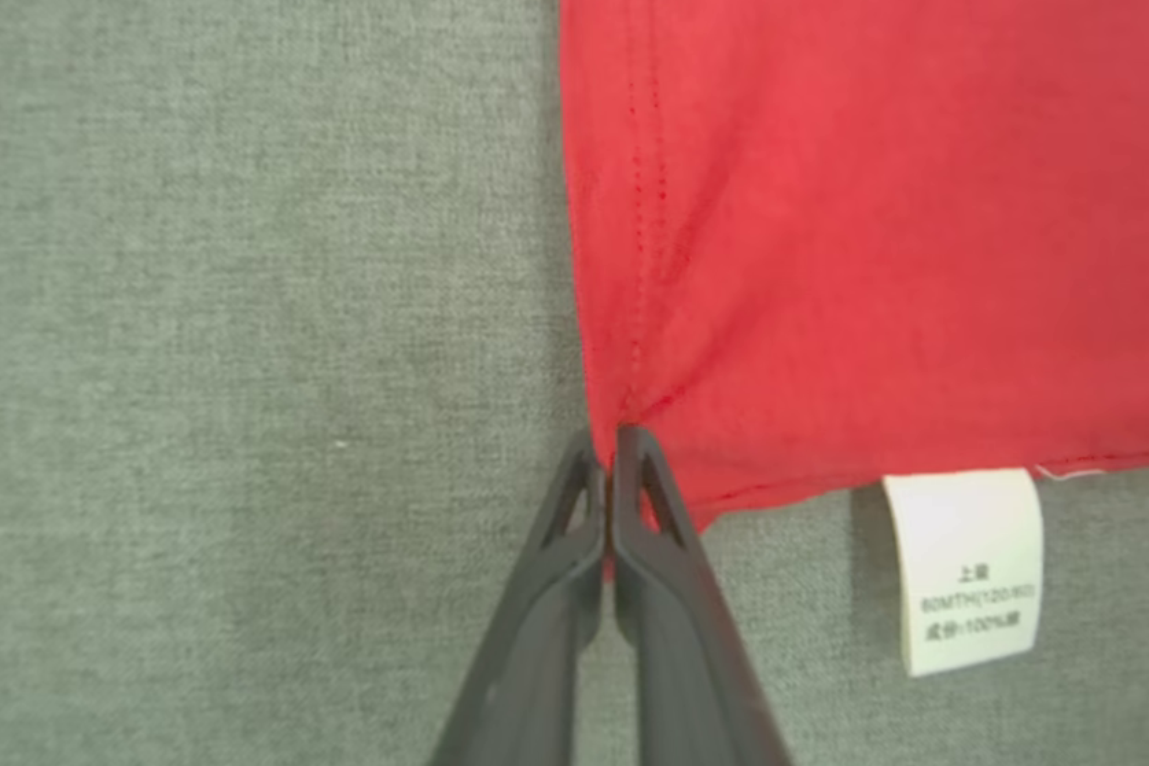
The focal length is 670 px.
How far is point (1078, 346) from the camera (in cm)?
12.2
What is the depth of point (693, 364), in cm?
11.1
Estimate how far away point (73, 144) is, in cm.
10.3
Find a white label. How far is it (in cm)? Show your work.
Pixel: (964, 569)
Endpoints: (960, 474), (980, 663)
Size in the image = sqrt((980 - 960)**2 + (663 - 474)**2) = 190 px
Physical size ~ 3.1 cm
Depth = focal length * physical size / size in the image = 670 * 3.1 / 190 = 10.9 cm
